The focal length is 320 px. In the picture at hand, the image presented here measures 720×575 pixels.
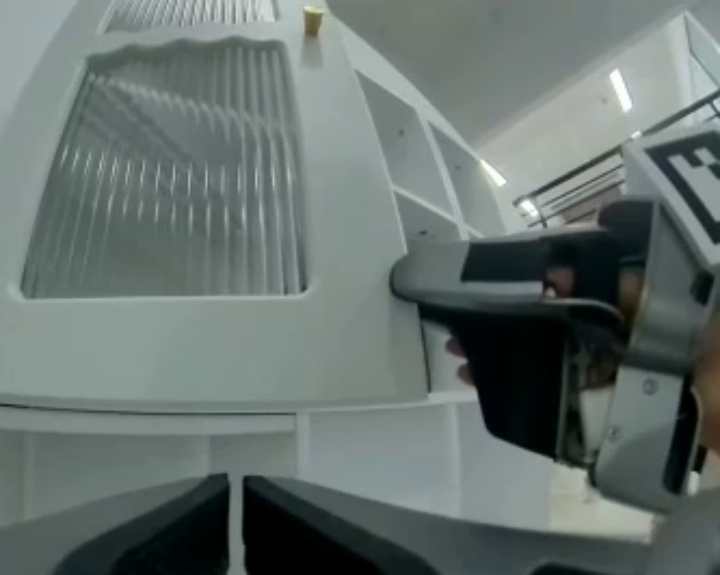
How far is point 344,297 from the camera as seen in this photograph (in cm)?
18.2

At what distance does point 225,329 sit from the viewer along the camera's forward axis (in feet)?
0.51

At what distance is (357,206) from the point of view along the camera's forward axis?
0.680 feet

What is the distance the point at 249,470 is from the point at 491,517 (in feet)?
2.53

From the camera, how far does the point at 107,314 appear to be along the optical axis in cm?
13.7

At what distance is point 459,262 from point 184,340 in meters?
0.14

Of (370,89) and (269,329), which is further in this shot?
(370,89)

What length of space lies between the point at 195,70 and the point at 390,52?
20.015 ft

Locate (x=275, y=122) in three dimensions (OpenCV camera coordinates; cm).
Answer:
(-5.4, -12.1, 22.1)

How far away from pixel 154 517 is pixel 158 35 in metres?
0.35

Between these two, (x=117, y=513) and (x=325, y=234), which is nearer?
(x=117, y=513)

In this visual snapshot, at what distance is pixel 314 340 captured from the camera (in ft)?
0.55

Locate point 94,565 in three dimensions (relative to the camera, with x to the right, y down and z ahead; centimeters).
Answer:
(-4.4, 5.3, 3.4)

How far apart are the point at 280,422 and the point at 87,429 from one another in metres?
0.16

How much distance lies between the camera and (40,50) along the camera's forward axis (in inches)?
16.06

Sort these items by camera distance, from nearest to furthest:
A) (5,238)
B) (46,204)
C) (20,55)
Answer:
(5,238)
(46,204)
(20,55)

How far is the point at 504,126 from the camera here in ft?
21.03

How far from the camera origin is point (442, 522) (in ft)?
0.24

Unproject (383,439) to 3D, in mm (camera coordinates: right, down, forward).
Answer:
(67, 332, 704)

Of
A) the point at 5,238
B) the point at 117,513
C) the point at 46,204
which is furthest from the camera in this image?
the point at 46,204

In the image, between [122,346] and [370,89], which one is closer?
[122,346]

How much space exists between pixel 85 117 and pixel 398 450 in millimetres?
811

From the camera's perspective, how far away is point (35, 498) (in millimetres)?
214
